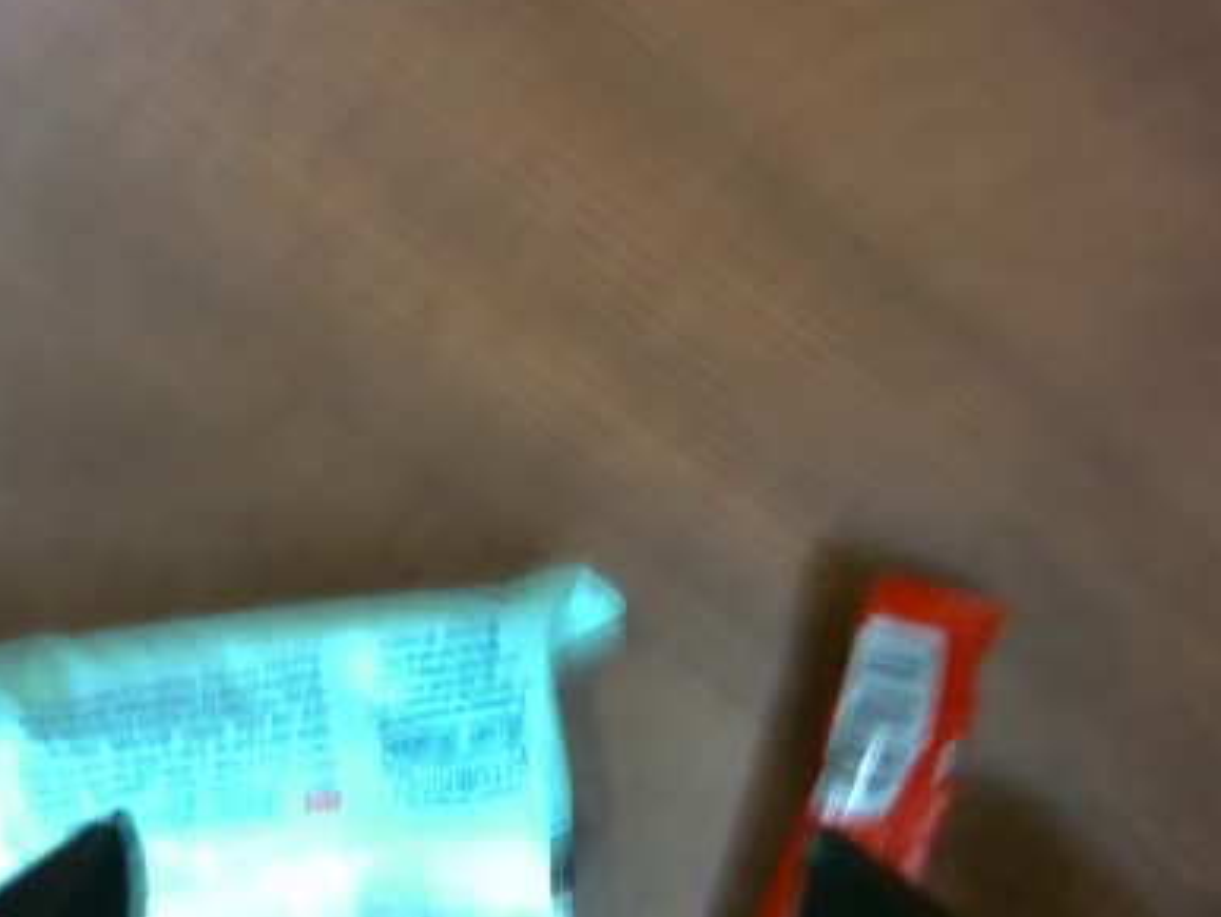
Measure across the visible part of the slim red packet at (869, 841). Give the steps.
Physical span ≈ 2.4 cm
Edges: (801, 817), (926, 862)
Apparent span = √((926 - 801)² + (862 - 817)²) = 133 px
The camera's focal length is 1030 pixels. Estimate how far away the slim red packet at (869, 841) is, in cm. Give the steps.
Distance from the camera = focal length · physical span / apparent span = 1030 · 2.4 / 133 = 18.6 cm
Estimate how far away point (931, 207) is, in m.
0.168
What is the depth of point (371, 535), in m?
0.168
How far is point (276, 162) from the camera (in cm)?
15.6
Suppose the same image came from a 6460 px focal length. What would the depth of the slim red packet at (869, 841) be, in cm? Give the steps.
Distance from the camera = focal length · physical span / apparent span = 6460 · 2.4 / 133 = 116.6 cm
